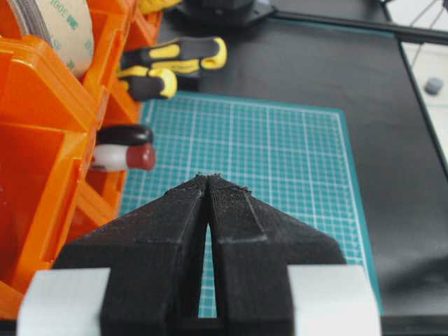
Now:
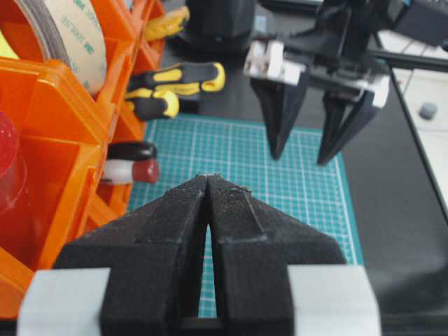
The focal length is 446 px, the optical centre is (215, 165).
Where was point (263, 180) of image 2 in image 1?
[266, 162]
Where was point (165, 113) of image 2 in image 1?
[162, 92]
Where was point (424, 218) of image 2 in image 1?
[434, 201]
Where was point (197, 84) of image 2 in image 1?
[196, 61]
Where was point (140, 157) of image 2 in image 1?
[135, 141]
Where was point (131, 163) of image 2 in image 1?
[126, 148]
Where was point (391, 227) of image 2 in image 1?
[399, 211]
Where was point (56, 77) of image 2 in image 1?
[34, 56]
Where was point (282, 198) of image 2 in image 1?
[286, 181]
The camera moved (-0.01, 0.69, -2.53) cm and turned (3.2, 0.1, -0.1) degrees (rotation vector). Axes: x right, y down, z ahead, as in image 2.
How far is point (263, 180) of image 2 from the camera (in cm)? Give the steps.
Match in image 1: (266, 162)
Lens distortion: small
Corrected for the turn = (266, 162) rotated by (-3.2, -0.1, 0.1) degrees = (265, 187)
Parallax in y = 187 − 180 = 7 px, too small to triangulate
Depth ≈ 56.5 cm
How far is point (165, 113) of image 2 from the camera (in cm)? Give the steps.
Match in image 1: (162, 92)
Lens distortion: small
Corrected for the turn = (162, 92) rotated by (-3.2, -0.1, 0.1) degrees = (162, 117)
Parallax in y = 117 − 113 = 4 px, too small to triangulate
Depth ≈ 37.8 cm
